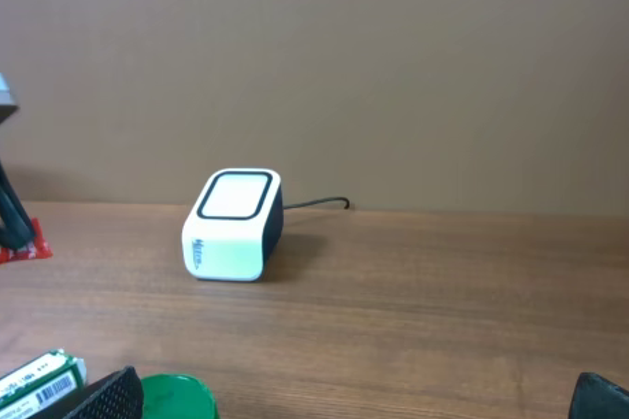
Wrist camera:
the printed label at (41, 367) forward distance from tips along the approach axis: 182 mm
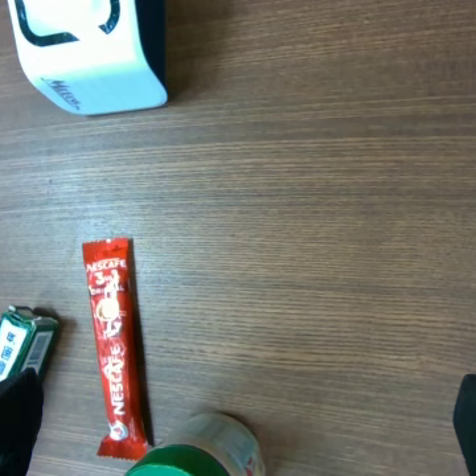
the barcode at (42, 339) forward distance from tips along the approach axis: 178 mm
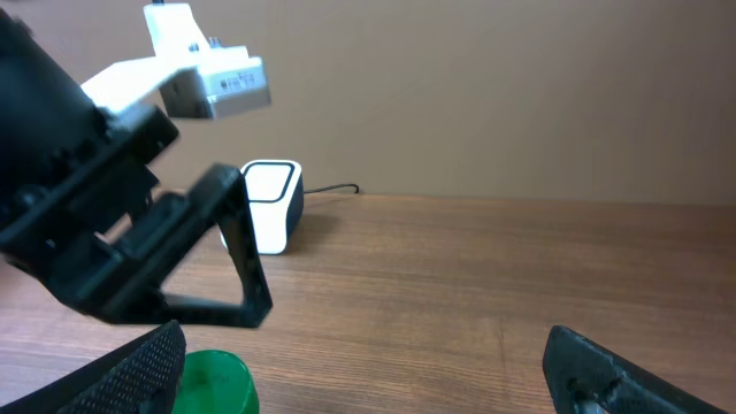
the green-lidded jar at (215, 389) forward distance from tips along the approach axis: 72 mm
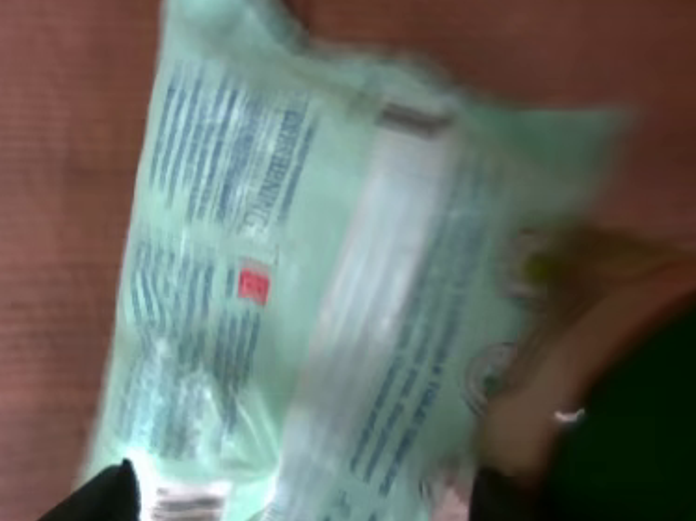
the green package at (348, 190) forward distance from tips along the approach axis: 46 mm
